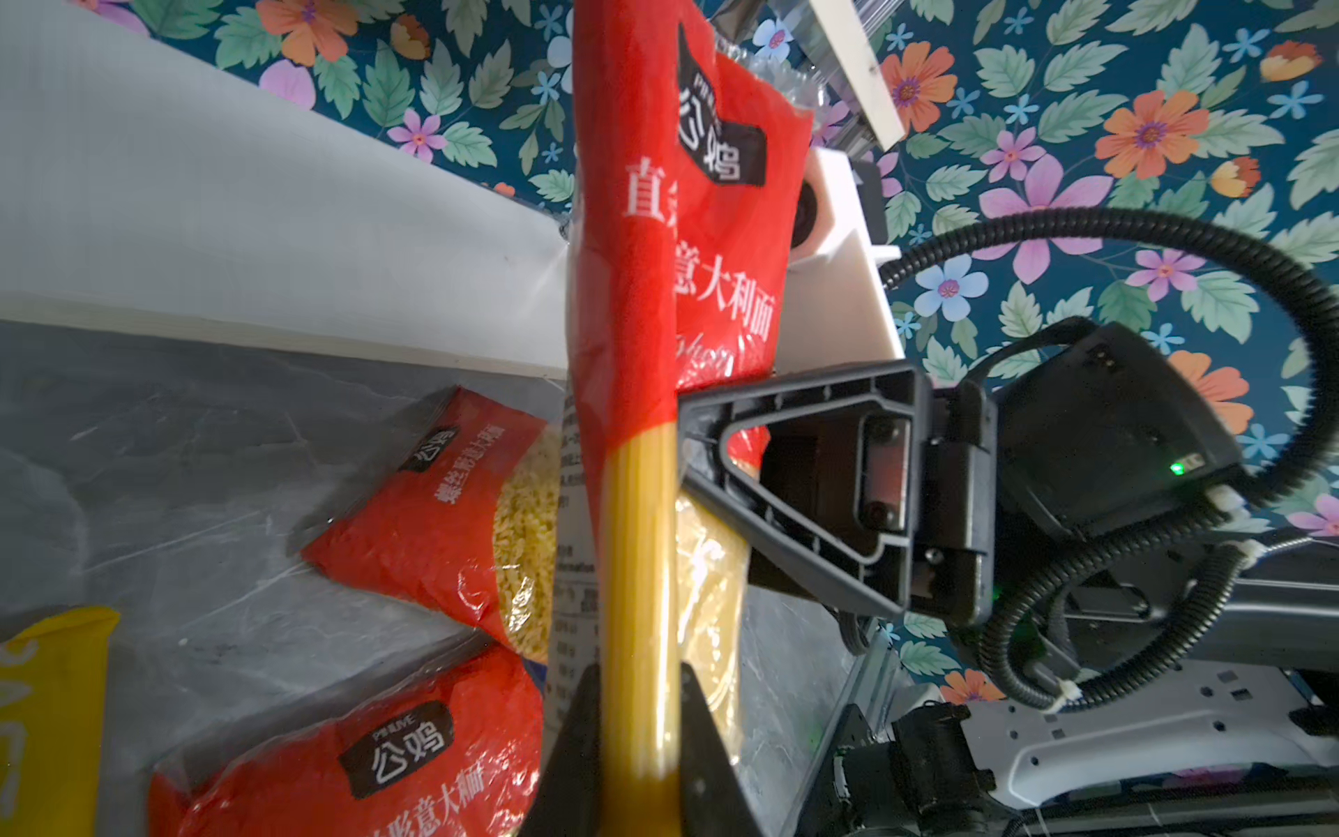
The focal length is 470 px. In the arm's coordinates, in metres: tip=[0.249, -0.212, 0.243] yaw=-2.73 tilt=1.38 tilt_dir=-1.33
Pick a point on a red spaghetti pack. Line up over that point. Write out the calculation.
Red spaghetti pack: pixel (425, 765)
Going straight down, the gripper lands: below the picture
Error right in the picture ≈ 0.027 m
Error up in the picture ≈ 0.027 m
Picture right, in the arm's axes = (cos(yaw), sin(yaw)) = (cos(-2.73), sin(-2.73)) = (-0.916, -0.400)
Picture up, in the arm's axes = (-sin(yaw), cos(yaw)) = (0.400, -0.916)
Move = error right · picture right + error up · picture up = 0.027 · (-0.916, -0.400) + 0.027 · (0.400, -0.916) = (-0.014, -0.036) m
Target = tip + move = (0.249, -0.212) + (-0.014, -0.036) = (0.235, -0.248) m
Distance to move = √((-0.014)² + (-0.036)²) = 0.039 m
Lined up before the move (within 0.02 m)? 0.039 ≥ 0.02, so no
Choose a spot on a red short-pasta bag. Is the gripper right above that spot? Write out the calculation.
Red short-pasta bag: pixel (448, 545)
Going straight down, the gripper lands: below the picture
Error right in the picture ≈ 0.001 m
Error up in the picture ≈ 0.122 m
Picture right, in the arm's axes = (cos(yaw), sin(yaw)) = (cos(-2.73), sin(-2.73)) = (-0.916, -0.400)
Picture up, in the arm's axes = (-sin(yaw), cos(yaw)) = (0.400, -0.916)
Move = error right · picture right + error up · picture up = 0.001 · (-0.916, -0.400) + 0.122 · (0.400, -0.916) = (0.048, -0.112) m
Target = tip + move = (0.249, -0.212) + (0.048, -0.112) = (0.297, -0.324) m
Distance to move = √(0.048² + (-0.112)²) = 0.122 m
Lined up (within 0.02 m)? 0.122 ≥ 0.02, so no
